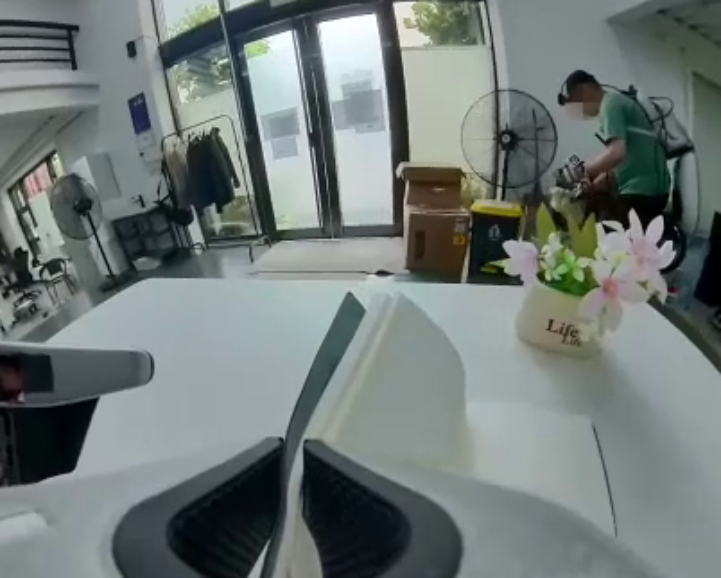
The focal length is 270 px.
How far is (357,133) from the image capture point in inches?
103.17

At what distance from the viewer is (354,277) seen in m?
2.29

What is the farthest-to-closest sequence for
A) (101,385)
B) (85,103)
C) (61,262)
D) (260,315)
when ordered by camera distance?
1. (61,262)
2. (85,103)
3. (260,315)
4. (101,385)

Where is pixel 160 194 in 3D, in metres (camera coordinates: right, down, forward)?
(-2.323, -1.189, 2.595)

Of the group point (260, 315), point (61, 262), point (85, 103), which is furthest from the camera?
point (61, 262)

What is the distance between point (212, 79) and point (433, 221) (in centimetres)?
280.2

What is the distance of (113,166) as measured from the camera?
2.47 meters

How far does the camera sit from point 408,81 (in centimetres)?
234.2

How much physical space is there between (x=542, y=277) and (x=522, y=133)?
8.645 ft

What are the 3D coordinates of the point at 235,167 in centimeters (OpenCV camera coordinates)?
(-134.6, -140.1, 271.0)

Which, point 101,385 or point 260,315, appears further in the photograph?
point 260,315

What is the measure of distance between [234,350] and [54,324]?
4.21 meters

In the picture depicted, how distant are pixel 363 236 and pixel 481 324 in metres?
2.82

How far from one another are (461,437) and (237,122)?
3344 millimetres

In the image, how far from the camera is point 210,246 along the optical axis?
323.1 cm

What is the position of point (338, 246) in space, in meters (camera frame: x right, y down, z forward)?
(-0.235, -0.459, 2.935)

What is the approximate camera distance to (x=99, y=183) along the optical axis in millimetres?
2350

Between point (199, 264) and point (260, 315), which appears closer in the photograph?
point (260, 315)

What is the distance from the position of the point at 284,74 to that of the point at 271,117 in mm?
473

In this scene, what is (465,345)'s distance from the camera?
33.5 centimetres

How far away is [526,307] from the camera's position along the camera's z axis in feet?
1.07

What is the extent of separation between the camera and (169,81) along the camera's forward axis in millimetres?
2284

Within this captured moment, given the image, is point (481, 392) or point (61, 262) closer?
point (481, 392)
